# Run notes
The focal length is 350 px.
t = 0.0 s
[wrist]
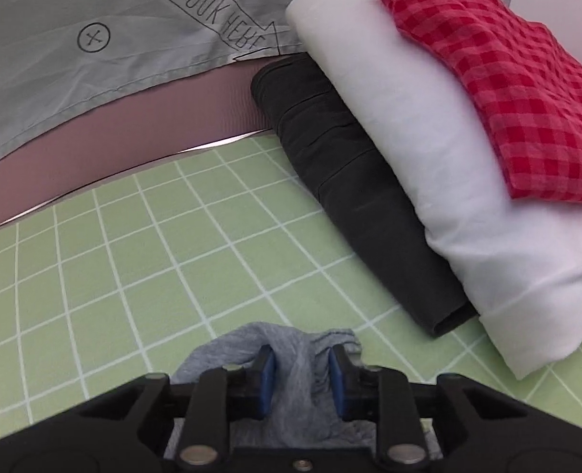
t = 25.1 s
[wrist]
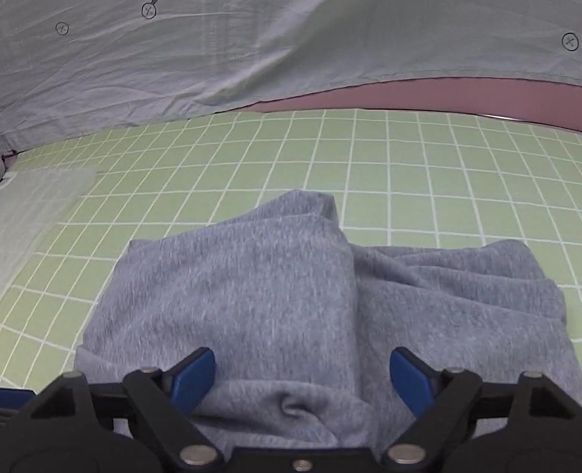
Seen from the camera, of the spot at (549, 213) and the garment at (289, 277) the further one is the spot at (549, 213).
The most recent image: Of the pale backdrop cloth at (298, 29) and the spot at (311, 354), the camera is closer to the spot at (311, 354).
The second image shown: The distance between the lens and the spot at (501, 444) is 2.0 inches.
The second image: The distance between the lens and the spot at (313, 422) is 5.2 inches.
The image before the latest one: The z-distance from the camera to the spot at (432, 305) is 6.9 inches.
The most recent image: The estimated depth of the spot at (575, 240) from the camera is 9.3 inches.
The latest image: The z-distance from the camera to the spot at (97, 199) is 15.1 inches.
